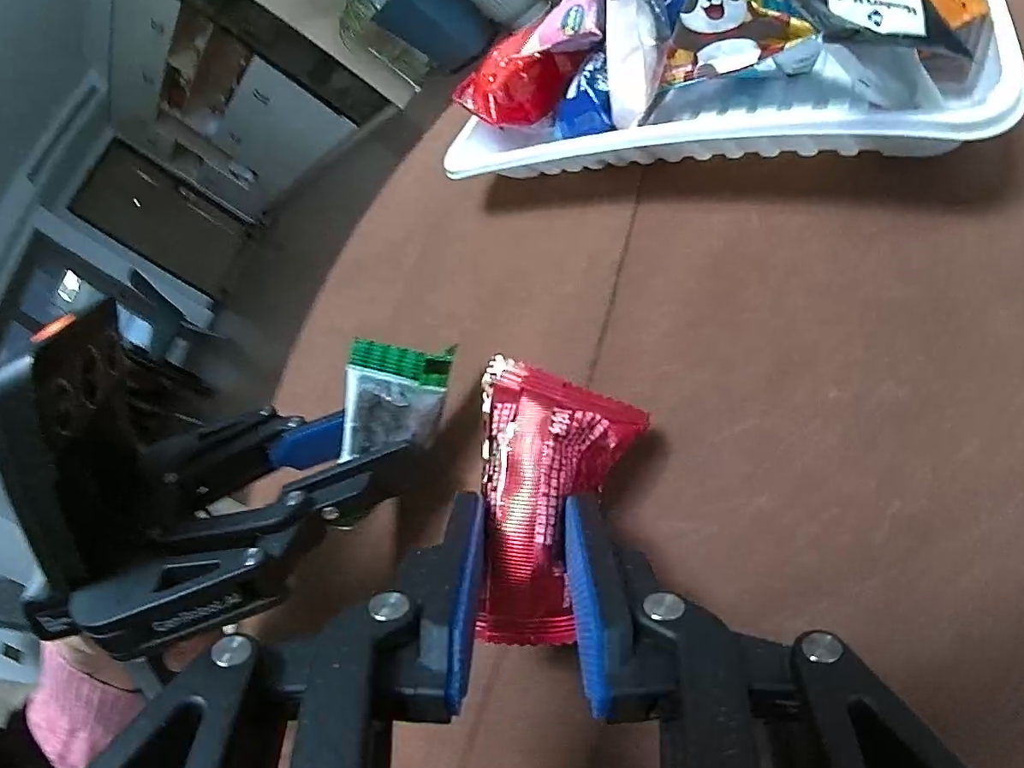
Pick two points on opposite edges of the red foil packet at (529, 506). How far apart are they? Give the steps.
True span ≈ 7.2 cm
Endpoints: (482, 641), (573, 383)
Apparent span = sqrt((573 - 482)^2 + (641 - 383)^2) = 274 px
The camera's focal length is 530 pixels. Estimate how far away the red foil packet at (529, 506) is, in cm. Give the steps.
Depth = focal length * true span / apparent span = 530 * 7.2 / 274 = 13.9 cm
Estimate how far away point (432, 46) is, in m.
2.018
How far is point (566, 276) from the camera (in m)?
0.210
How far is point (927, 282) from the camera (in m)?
0.106
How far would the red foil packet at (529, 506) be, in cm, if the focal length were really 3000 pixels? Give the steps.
Depth = focal length * true span / apparent span = 3000 * 7.2 / 274 = 78.8 cm
